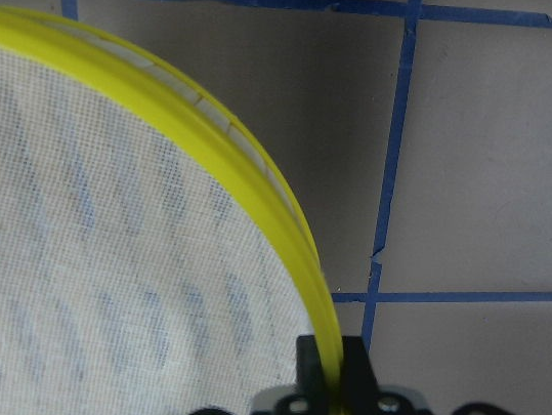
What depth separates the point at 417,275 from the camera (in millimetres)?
419

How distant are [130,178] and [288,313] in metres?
0.07

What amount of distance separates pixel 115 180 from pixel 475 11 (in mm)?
302

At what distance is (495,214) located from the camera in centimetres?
40.2

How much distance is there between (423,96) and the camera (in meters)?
0.36

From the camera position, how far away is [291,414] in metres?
0.11

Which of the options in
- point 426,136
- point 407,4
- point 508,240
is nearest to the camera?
point 407,4

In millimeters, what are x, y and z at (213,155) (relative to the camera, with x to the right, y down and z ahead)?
(-14, -12, 106)

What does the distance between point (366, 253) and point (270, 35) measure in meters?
0.20

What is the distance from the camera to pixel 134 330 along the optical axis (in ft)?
0.57

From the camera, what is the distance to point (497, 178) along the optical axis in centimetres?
39.0

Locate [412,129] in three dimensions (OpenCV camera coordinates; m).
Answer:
(0.107, -0.061, 0.369)

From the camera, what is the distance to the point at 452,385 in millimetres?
470

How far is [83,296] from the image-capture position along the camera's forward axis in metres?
0.17

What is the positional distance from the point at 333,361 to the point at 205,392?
5.8 cm

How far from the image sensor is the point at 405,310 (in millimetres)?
433

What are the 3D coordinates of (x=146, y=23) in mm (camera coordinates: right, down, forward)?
(-89, -127, 327)

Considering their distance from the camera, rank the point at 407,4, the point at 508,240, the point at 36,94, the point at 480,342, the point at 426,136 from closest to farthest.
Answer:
the point at 36,94 < the point at 407,4 < the point at 426,136 < the point at 508,240 < the point at 480,342

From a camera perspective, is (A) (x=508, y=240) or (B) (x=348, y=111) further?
(A) (x=508, y=240)

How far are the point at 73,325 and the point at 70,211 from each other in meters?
0.05

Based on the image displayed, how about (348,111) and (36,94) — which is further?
(348,111)

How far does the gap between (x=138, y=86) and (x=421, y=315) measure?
15.40 inches

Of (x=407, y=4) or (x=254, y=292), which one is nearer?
(x=254, y=292)
